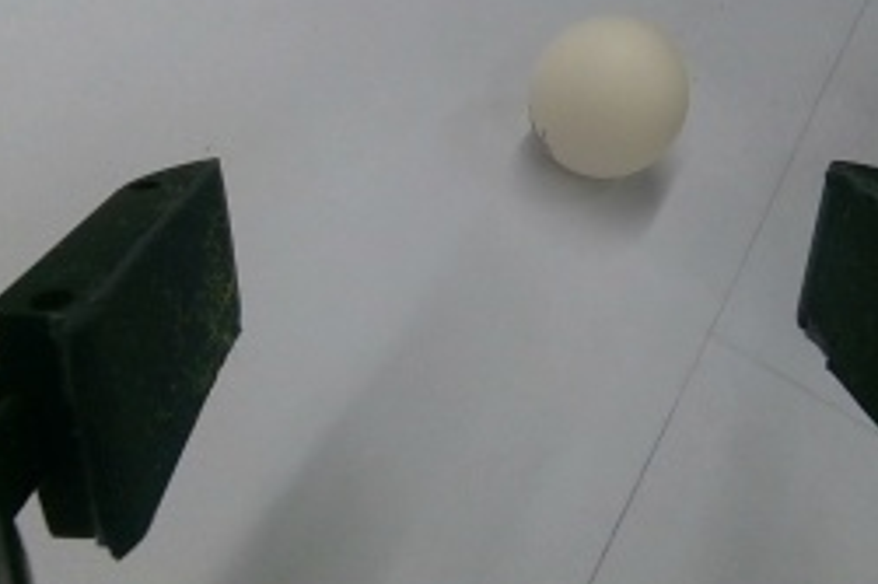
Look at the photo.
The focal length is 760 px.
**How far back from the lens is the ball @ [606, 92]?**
174 mm

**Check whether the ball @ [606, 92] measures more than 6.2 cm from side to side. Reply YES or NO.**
NO

